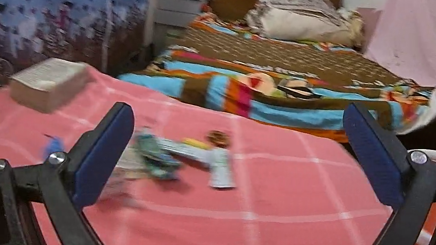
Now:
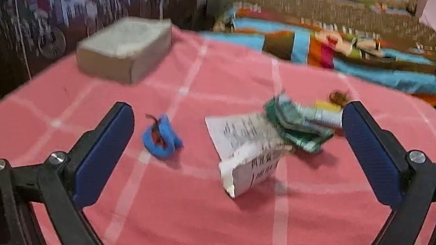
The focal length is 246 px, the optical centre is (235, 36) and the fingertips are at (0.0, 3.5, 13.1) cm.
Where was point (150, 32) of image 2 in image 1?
[67, 71]
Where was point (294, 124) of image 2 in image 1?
[151, 154]
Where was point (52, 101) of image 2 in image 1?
out of view
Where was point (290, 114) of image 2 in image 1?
[150, 146]
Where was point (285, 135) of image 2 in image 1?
[145, 163]
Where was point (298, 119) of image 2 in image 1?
[156, 151]
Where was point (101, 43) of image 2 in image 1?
[28, 76]
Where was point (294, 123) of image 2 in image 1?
[153, 153]
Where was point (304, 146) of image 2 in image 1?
[156, 173]
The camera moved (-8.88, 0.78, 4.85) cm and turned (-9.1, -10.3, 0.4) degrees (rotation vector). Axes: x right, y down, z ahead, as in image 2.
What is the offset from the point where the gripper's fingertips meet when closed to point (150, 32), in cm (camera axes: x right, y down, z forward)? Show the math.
Match in image 1: (67, 71)
Lens distortion: too large to triangulate
Depth ≈ 32.0 cm
Right of the camera ≈ -11.5 cm
Down from the camera ≈ -0.6 cm
Offset = (right, down, depth) - fingertips = (-11.5, -0.6, 32.0) - (0.0, 3.5, 13.1) = (-11.5, -4.1, 18.9) cm
Between the fingers? no
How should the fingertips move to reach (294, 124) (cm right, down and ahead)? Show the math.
Match in image 1: (151, 154)
Lens distortion: too large to triangulate
Depth ≈ 18.7 cm
Right of the camera ≈ 4.9 cm
Down from the camera ≈ 7.2 cm
Offset = (right, down, depth) - fingertips = (4.9, 7.2, 18.7) - (0.0, 3.5, 13.1) = (4.9, 3.7, 5.6) cm
Between the fingers? no
